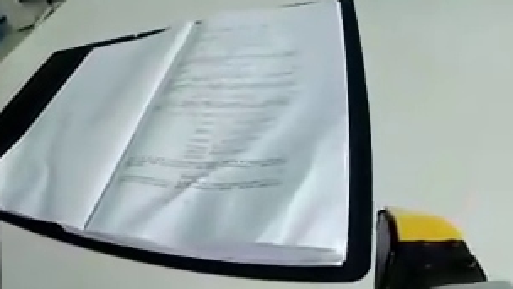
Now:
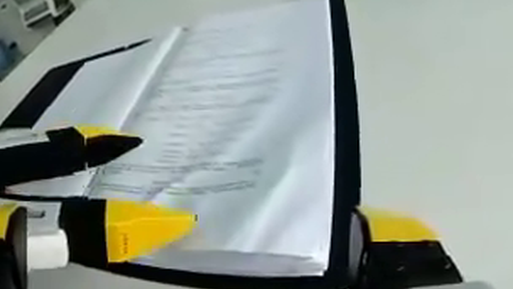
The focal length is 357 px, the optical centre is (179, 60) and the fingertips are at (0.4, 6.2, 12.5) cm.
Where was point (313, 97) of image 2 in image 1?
[329, 101]
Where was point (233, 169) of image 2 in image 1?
[258, 167]
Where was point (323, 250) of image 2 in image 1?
[342, 243]
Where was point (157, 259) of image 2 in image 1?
[188, 249]
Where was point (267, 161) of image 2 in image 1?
[290, 161]
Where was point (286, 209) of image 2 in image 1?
[310, 206]
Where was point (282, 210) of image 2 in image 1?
[307, 207]
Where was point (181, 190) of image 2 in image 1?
[207, 185]
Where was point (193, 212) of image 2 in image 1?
[220, 206]
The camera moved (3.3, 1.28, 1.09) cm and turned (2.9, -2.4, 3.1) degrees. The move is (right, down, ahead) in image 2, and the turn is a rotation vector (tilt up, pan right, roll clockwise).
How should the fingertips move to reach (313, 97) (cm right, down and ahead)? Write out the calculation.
In image 1: (329, 101)
Lens distortion: too large to triangulate
Depth by eye ≈ 23.7 cm
Right of the camera ≈ 9.3 cm
Down from the camera ≈ 2.6 cm
From the fingertips = (right, down, depth) - fingertips = (9.3, 2.6, 23.7) - (0.4, 6.2, 12.5) = (8.9, -3.6, 11.2) cm
If I closed now, would that point be between the fingertips? no
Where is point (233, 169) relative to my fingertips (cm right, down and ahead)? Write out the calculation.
In image 1: (258, 167)
Lens distortion: small
Corrected for the turn = (258, 167) rotated by (-2.9, 2.4, -3.1) degrees = (282, 183)
Disparity in x = 282 - 233 = 49 px
Pixels from centre = 282 - 179 = 103 px
Depth = (focal length * move right - pixels from centre * move ahead) / disparity = (357 * 3.3 - 103 * 1.09) / 49 = (1178.1 - 112.27) / 49 = 1065.83 / 49 = 21.8 cm
Right of the camera ≈ 3.4 cm
Down from the camera ≈ 7.0 cm
From the fingertips = (right, down, depth) - fingertips = (3.4, 7.0, 21.8) - (0.4, 6.2, 12.5) = (3.0, 0.8, 9.3) cm
If I closed now, would that point be between the fingertips? no
